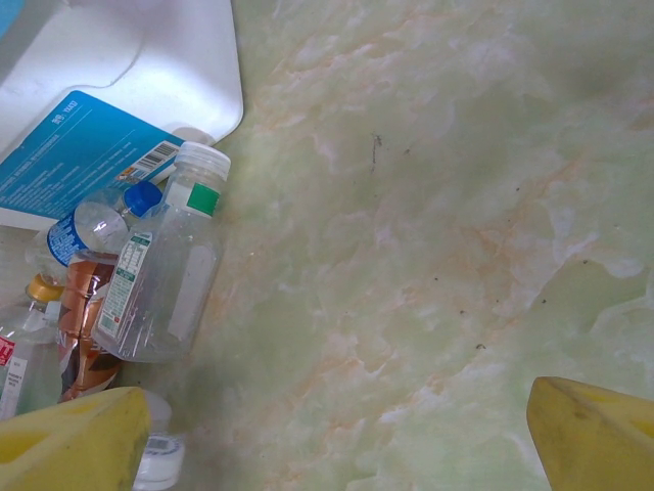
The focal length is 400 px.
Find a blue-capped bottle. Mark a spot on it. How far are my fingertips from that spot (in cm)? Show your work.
Where the fingertips would meet: at (337, 402), depth ≈ 9.3 cm
Blue-capped bottle: at (98, 225), depth ≈ 35.4 cm
Forward = object depth - fingertip depth = 35.4 - 9.3 = 26.1 cm
Right of the fingertips ≈ -20.9 cm
Down from the fingertips ≈ -5.5 cm
Total distance = √(forward² + right² + down²) = √(26.1² + (-20.9)² + (-5.5)²) = 33.9 cm
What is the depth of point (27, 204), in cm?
36.5
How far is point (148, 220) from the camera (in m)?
0.292
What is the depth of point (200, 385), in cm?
29.9
